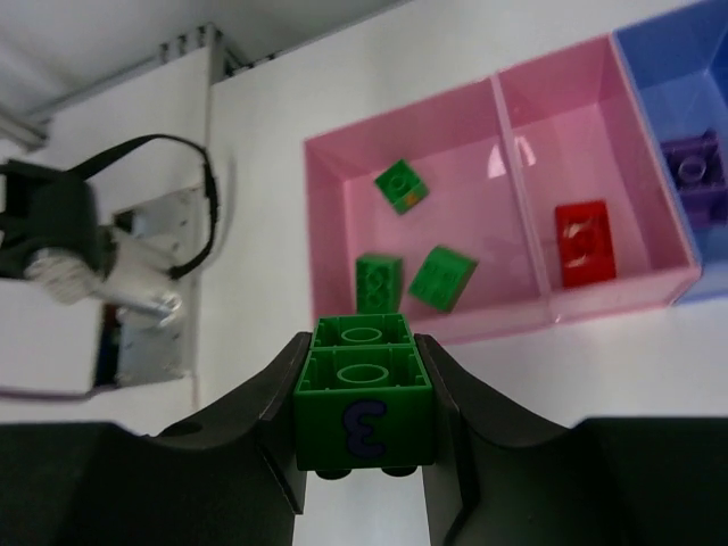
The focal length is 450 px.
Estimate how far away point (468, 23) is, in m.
0.413
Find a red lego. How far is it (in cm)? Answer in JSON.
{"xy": [582, 222], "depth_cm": 30.3}
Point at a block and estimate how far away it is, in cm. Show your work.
Position in the image: (444, 275)
Endpoints: (428, 303), (457, 251)
Span in the image = √((457 − 428)² + (303 − 251)²) = 60 px
Physical span ≈ 4.4 cm
Depth = focal length × physical span / span in the image = 450 × 4.4 / 60 = 33.0 cm
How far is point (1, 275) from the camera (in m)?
0.314
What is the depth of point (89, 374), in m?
0.453
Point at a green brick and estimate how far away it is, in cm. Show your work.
Position in the image: (378, 270)
Endpoints: (356, 283), (402, 283)
Span in the image = 402 − 356 = 46 px
Physical span ≈ 3.5 cm
Depth = focal length × physical span / span in the image = 450 × 3.5 / 46 = 34.2 cm
